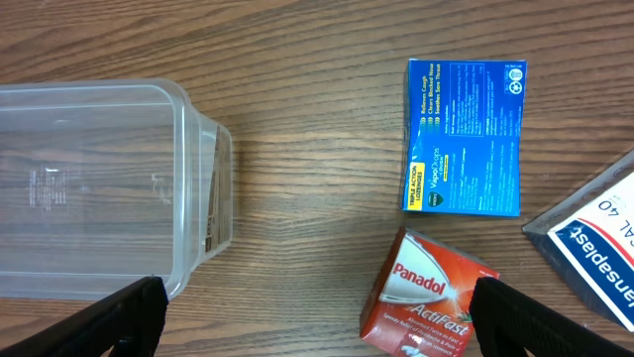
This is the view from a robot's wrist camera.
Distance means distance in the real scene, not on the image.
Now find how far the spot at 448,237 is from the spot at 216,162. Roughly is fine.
8 inches

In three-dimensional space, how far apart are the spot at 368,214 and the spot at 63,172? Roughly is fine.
12 inches

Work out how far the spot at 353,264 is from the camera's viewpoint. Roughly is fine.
11 inches

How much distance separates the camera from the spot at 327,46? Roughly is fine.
11 inches

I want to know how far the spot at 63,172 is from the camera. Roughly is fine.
12 inches

